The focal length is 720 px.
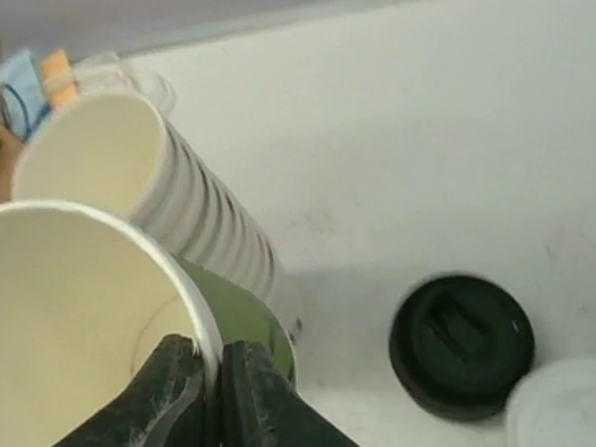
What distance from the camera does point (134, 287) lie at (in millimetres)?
182

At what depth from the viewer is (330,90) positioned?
2.106ft

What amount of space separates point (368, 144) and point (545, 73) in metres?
0.145

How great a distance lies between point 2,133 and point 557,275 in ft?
1.628

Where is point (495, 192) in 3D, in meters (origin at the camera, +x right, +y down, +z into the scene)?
(0.146, -0.022, 0.557)

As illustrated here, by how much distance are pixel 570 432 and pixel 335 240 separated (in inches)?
9.01

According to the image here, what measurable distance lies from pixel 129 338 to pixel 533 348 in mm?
326

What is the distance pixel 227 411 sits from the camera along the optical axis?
0.107 m

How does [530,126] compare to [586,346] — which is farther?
[530,126]

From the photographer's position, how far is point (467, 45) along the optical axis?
2.028 ft

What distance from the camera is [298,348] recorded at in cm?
55.2

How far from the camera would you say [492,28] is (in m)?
0.617

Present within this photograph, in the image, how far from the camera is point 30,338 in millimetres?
183

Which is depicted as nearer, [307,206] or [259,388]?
[259,388]

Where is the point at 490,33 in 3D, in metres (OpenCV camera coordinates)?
(0.156, -0.154, 0.616)

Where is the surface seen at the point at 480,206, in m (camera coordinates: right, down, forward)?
(0.135, -0.012, 0.555)

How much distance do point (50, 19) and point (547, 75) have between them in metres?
0.482

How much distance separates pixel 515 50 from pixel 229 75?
252 millimetres

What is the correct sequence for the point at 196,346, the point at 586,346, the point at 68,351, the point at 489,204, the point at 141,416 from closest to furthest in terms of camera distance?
the point at 141,416 < the point at 196,346 < the point at 68,351 < the point at 586,346 < the point at 489,204

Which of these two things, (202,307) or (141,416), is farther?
(202,307)

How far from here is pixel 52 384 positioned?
0.191 m

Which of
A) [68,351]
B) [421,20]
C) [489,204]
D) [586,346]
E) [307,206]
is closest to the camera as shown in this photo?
[68,351]

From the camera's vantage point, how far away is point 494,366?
445 mm
